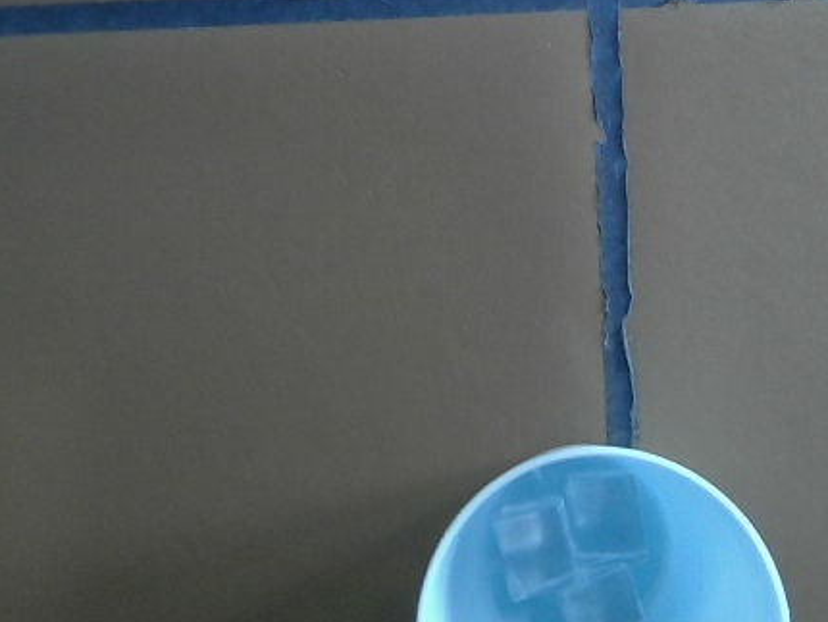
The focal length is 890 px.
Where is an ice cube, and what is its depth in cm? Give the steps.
Location: (532, 530)
Endpoints: (525, 504), (543, 592)
Apparent size = √((543 - 525)² + (592 - 504)²) = 90 px
Actual size ≈ 2.6 cm
Depth = focal length · actual size / apparent size = 890 · 2.6 / 90 = 25.7 cm
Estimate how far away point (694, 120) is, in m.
0.276
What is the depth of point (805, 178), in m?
0.274
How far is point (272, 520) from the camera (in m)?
0.269
